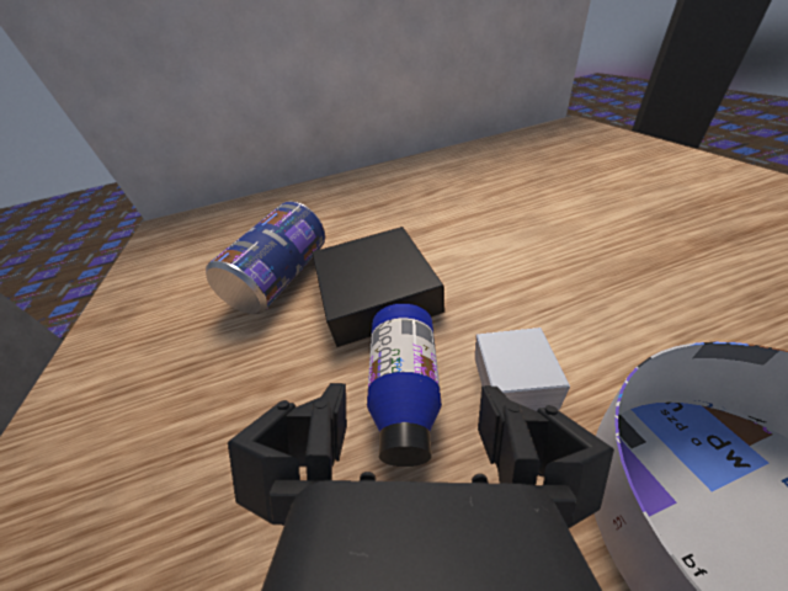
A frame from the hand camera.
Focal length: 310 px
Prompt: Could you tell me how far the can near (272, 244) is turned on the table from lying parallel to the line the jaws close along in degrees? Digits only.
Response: 70

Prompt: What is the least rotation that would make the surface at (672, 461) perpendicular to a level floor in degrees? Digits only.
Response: 90

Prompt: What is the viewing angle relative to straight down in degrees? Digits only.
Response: 48

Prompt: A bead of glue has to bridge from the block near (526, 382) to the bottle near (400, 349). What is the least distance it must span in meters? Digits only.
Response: 0.030

